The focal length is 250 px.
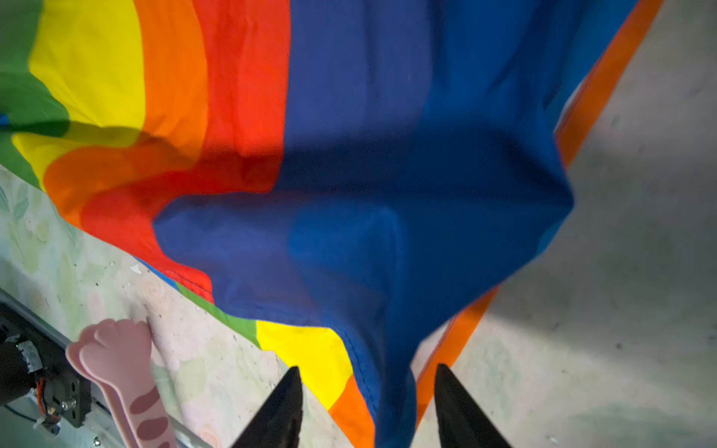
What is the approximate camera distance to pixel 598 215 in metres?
0.11

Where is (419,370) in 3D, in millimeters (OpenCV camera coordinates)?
(33, 76, 146)

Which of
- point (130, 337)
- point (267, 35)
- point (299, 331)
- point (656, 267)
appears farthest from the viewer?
point (130, 337)

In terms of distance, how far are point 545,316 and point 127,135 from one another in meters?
0.27

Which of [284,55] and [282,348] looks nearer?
[284,55]

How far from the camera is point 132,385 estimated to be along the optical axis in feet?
0.68

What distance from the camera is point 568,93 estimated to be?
10.7 cm

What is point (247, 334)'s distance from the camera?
0.579 ft

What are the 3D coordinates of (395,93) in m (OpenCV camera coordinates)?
(0.015, -0.058, 0.113)

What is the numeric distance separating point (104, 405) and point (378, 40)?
0.42m

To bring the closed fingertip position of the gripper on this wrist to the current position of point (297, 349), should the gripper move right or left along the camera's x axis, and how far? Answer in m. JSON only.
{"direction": "left", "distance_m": 0.042}

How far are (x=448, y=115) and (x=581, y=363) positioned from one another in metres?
0.12

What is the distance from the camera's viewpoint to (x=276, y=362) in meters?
0.18

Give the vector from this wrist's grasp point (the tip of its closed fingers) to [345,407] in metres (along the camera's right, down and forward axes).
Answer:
(-0.010, 0.055, 0.066)

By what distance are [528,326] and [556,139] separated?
0.08 meters

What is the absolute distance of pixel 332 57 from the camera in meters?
0.12

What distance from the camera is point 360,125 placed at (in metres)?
0.12

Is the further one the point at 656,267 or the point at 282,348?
the point at 282,348

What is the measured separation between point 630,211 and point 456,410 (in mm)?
109

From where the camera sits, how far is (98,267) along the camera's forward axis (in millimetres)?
247

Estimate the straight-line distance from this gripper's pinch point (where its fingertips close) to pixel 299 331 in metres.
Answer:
0.08

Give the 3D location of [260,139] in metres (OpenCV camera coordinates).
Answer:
(-0.057, -0.048, 0.141)

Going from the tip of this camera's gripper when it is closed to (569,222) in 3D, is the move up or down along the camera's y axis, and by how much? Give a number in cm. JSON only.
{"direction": "up", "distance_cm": 5.4}

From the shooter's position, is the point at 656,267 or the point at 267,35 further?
the point at 267,35

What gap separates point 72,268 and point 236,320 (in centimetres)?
24.0

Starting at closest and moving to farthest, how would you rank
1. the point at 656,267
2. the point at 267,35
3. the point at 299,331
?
the point at 656,267, the point at 267,35, the point at 299,331

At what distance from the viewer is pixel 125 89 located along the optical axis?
16.7 cm
